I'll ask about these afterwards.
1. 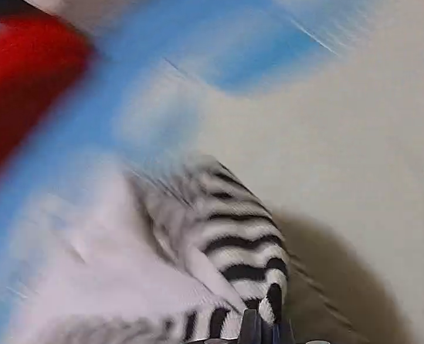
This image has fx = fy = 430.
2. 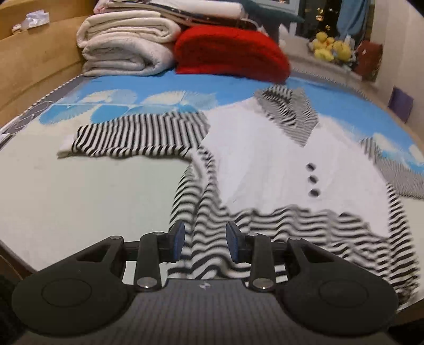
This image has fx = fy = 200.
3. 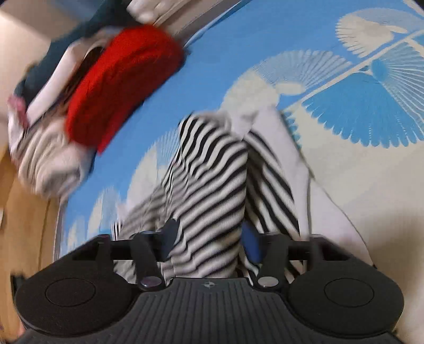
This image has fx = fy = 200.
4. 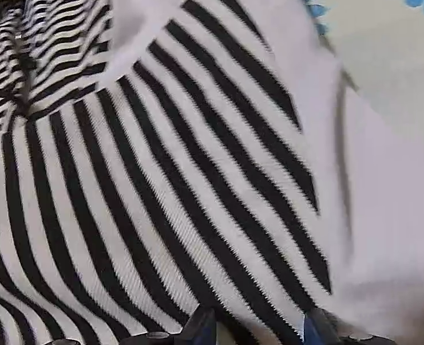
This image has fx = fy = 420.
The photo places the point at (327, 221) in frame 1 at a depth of 13 in.
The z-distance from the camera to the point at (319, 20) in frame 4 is 10 in.
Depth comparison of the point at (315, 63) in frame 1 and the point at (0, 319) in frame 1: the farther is the point at (0, 319) in frame 1.
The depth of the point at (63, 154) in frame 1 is 32 in.
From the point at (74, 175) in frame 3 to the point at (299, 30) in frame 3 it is 43 in.
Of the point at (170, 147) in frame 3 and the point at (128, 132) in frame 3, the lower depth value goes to the point at (170, 147) in frame 3.
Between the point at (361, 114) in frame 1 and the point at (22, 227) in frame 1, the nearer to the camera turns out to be the point at (361, 114) in frame 1.
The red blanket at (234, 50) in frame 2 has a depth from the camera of 31 in.
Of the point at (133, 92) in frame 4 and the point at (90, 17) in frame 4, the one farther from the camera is the point at (90, 17) in frame 4.
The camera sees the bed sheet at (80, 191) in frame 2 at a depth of 13 in.
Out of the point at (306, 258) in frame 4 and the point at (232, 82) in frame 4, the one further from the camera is the point at (232, 82) in frame 4.
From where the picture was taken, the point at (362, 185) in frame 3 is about 7 in away.
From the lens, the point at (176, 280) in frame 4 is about 7 in away.
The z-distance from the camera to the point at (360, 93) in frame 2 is 44 in.
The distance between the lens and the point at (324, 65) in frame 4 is 8 in.
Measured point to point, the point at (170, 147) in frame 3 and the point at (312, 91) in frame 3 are 13 in apart.
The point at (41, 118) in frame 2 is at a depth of 22 in.
